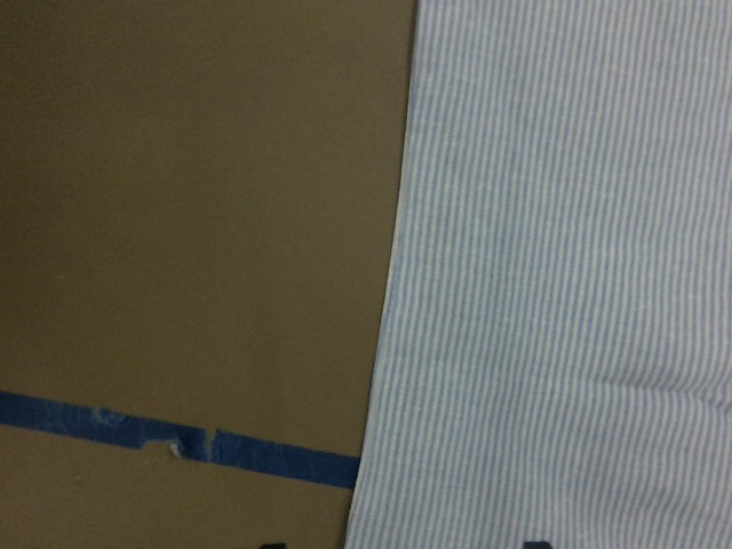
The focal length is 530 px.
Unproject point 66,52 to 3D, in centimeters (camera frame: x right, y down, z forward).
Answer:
(-9.2, -6.9, 16.2)

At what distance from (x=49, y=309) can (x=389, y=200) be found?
109mm

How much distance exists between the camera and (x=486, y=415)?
0.535ft

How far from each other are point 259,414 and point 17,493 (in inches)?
3.06

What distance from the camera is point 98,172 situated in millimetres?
162

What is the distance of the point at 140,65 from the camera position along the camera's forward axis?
0.532 feet

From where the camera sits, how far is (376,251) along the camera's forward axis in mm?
163

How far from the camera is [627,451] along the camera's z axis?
0.163m

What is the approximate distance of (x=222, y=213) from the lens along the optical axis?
0.533ft

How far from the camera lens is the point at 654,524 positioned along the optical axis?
16.5cm

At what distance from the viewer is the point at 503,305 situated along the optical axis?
0.535ft

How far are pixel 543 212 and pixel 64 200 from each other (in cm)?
14.7

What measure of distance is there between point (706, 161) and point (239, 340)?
15.4 cm

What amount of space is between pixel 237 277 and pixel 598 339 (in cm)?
11.3

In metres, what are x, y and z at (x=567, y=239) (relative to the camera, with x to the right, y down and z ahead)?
(0.062, -0.012, 0.165)

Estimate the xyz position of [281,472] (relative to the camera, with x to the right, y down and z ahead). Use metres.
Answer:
(-0.026, 0.060, 0.163)

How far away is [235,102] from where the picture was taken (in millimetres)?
163

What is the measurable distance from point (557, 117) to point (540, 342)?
0.229 feet
